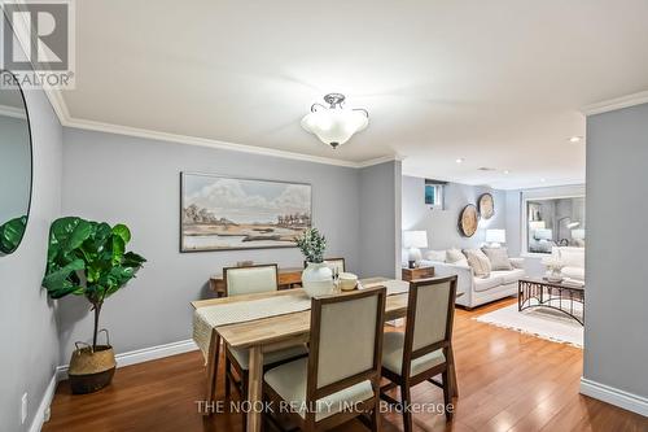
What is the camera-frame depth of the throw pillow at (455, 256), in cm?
560.2
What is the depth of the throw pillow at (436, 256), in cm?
561.7
